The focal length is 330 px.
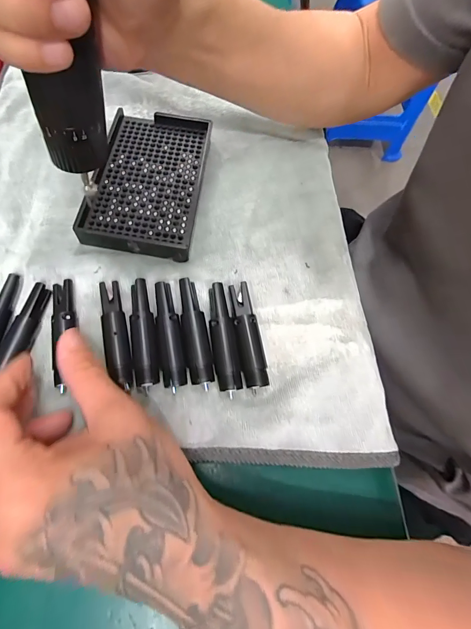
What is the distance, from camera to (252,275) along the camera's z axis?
26.2 centimetres

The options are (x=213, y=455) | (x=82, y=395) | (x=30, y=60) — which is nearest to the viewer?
(x=30, y=60)

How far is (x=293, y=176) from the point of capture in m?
0.29

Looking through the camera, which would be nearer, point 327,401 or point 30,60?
point 30,60

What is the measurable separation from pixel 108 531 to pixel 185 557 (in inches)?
1.30

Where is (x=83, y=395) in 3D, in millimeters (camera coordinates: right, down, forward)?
(-80, 40, 171)

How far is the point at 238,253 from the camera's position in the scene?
0.869 feet

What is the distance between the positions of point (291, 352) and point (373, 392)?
0.190ft

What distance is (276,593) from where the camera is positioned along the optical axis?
160 mm

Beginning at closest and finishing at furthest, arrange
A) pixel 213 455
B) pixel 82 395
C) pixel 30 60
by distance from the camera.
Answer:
pixel 30 60 < pixel 82 395 < pixel 213 455

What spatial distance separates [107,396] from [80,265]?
0.354 feet

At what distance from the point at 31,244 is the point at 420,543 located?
11.93 inches

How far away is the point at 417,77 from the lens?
242mm

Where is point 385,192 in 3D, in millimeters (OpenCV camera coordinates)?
(584, -500, 1326)

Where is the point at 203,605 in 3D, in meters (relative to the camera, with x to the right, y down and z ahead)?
(-0.016, 0.111, 0.156)

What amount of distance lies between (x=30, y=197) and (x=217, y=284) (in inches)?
7.13

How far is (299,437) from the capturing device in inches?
9.25

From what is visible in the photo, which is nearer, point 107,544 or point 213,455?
point 107,544

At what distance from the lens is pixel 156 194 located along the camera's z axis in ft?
0.82

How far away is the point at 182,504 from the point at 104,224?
0.615 feet

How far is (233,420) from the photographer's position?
9.03 inches

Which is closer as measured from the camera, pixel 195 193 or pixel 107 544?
pixel 107 544

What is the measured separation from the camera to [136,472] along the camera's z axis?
0.16m
